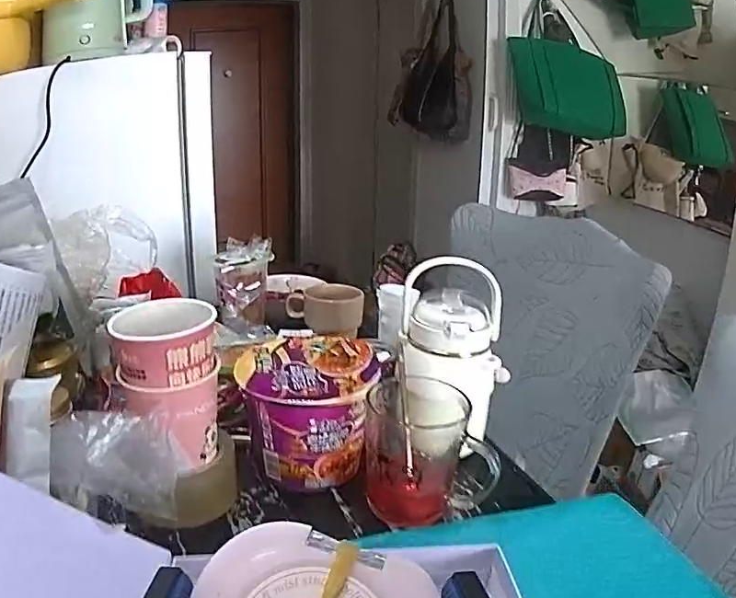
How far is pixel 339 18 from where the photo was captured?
10.470ft

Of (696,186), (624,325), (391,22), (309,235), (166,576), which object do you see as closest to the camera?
(166,576)

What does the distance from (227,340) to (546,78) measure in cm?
145.5

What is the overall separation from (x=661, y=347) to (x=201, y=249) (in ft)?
5.27

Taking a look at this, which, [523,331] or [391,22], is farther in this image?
[391,22]

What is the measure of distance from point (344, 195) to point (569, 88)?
1.92 metres

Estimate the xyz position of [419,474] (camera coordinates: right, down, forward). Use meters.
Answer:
(0.042, 0.136, 0.427)

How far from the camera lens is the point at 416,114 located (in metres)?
2.17

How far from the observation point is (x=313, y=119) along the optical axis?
12.097 feet

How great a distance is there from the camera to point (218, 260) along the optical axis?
765 mm

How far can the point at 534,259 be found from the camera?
877 mm

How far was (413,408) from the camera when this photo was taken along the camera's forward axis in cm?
48.1

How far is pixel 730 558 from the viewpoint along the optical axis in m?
0.45

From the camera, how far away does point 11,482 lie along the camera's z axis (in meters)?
0.28

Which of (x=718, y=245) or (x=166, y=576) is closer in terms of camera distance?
(x=166, y=576)

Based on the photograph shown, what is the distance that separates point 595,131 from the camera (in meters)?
1.78

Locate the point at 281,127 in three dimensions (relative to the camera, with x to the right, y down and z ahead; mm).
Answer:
(-571, -1218, 3803)

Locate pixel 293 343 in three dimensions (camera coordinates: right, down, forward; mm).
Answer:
(-73, 44, 558)

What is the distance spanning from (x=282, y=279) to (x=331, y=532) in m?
0.58

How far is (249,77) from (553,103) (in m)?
2.51

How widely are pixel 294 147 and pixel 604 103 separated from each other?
2.50 metres

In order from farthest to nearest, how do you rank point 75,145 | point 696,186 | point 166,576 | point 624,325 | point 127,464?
point 696,186 → point 75,145 → point 624,325 → point 127,464 → point 166,576
